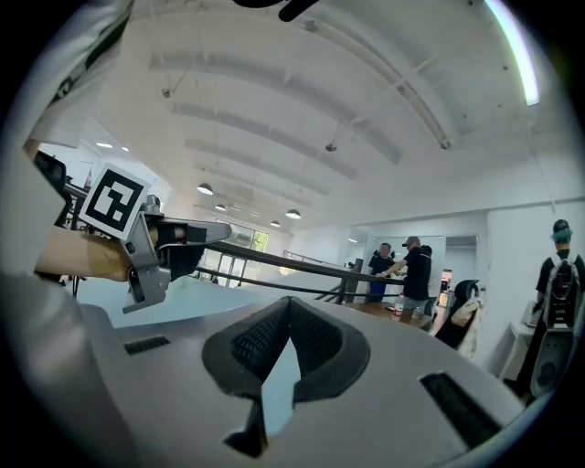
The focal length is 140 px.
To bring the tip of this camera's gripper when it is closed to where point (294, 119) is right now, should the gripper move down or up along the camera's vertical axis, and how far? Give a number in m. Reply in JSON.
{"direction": "up", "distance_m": 2.461}

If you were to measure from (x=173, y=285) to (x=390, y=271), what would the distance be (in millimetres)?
2035

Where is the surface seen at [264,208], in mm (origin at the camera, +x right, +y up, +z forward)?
(-1440, 1106, 6995)

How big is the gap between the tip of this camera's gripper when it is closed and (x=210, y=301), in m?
0.672

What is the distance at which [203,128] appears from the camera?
119.70 inches

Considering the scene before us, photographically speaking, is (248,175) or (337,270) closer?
(337,270)

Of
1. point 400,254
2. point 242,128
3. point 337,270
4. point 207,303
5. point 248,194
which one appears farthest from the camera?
point 248,194

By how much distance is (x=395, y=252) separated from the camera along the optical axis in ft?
13.106

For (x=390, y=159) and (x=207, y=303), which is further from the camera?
(x=390, y=159)

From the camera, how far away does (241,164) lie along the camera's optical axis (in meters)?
4.493

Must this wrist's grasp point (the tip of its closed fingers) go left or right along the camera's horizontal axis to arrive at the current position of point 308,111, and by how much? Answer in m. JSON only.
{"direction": "right", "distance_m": 0.325}

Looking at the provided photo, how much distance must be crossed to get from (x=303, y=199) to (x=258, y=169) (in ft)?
8.024

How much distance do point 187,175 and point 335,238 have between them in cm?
641.8

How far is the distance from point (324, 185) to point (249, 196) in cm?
357.9

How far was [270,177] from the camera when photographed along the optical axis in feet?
16.289

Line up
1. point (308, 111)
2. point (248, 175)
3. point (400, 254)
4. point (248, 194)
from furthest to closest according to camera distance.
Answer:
point (248, 194) > point (248, 175) > point (400, 254) > point (308, 111)

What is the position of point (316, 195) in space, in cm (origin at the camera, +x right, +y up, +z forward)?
(97.5, 141.4, 540.9)

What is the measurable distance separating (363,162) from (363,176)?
59.2 centimetres

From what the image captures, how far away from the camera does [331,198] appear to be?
5.106m

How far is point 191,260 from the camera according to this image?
18.2cm

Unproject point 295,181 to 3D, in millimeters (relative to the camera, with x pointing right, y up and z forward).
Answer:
(117, 1786, 4877)

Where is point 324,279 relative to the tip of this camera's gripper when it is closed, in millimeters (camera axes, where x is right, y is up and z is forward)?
(723, -1029, 2795)

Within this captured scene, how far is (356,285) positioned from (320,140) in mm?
3533

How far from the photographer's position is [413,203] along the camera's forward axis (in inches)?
83.22

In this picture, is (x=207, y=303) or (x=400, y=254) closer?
(x=207, y=303)

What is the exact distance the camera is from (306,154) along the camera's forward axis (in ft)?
10.972

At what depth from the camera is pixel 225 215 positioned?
6.684 m
